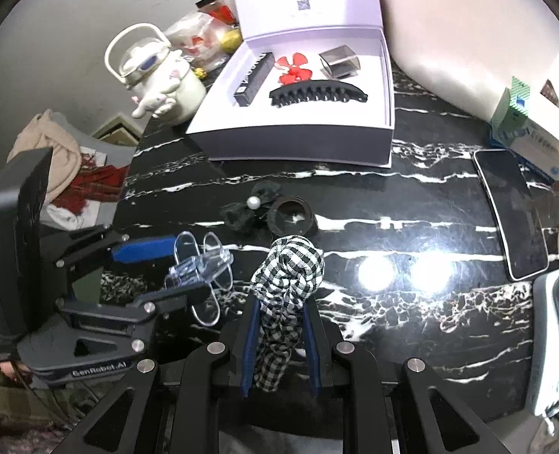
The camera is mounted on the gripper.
From this vantage point, how far off is the grey square clip at (341,65), in millimetres? Tell me briefly.
=> Estimated at 252 millimeters.
What depth does the camera see the tabletop at (419,194) at, in millimetres? Tell me briefly.
=> 200 millimeters, roughly.
Is the pearl at (253,207) further away from the camera than the black bar clip at (318,91)? Reply YES or NO.
=> NO
Find the distance between the spot at (323,235) and the camera. Report lengths in millimetres. Tell me briefly.
=> I'd say 218 millimeters.
The red flower clip at (294,69) is how far from the camera, in millimetres? Tell me briefly.
=> Estimated at 280 millimeters.
Who is nearer to the camera, the spot at (209,255) or the spot at (124,149)? Tell me briefly.
=> That's the spot at (209,255).
Q: distance between the black bar clip at (318,91) and the red flower clip at (294,69), in millimetres? Tell me briefly.
=> ~61 millimeters
